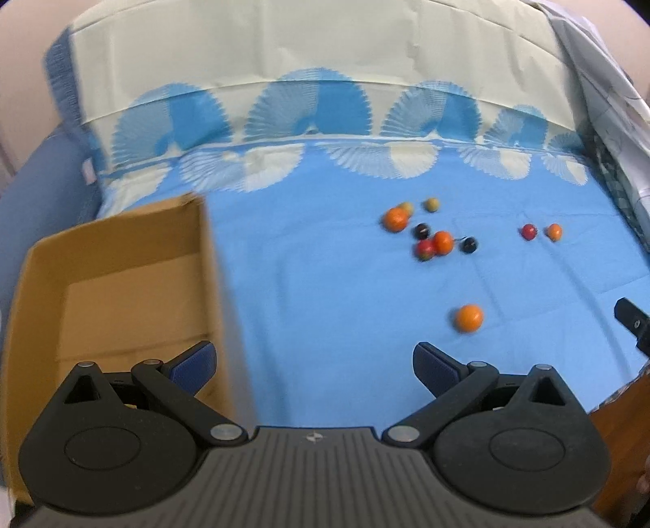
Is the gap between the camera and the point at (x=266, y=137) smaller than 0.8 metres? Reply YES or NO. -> YES
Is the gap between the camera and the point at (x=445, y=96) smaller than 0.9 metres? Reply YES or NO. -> YES
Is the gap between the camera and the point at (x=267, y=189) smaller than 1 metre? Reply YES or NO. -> YES
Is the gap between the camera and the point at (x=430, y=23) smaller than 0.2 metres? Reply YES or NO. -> NO
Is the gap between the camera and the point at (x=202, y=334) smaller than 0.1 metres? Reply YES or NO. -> NO
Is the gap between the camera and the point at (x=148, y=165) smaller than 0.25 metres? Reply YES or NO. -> NO
